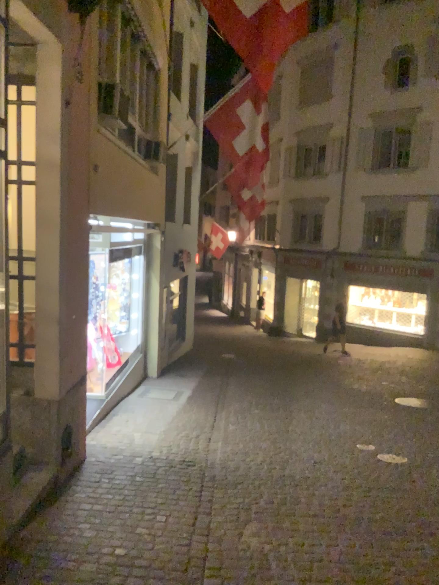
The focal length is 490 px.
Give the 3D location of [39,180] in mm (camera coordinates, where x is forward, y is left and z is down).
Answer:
(3783, 1387, -815)

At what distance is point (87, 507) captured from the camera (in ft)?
11.9

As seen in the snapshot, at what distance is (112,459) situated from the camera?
4629 millimetres

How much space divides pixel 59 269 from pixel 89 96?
153 centimetres

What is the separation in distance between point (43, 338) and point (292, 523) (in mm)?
2340

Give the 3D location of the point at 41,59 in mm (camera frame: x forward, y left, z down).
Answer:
(3652, 1322, -1689)

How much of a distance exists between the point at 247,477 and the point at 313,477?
595 millimetres

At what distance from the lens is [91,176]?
14.9 ft

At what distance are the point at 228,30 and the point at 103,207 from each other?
2.01 meters

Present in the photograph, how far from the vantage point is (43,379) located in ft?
12.8

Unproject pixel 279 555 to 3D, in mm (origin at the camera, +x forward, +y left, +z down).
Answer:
(3133, -385, 1721)

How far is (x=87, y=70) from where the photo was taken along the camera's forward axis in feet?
13.5

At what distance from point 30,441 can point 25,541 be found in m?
0.76

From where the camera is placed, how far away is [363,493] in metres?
4.10

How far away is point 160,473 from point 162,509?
70 centimetres

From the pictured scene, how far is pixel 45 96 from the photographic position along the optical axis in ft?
12.2

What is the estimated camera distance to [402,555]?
3172 millimetres

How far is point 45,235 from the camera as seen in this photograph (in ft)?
12.5
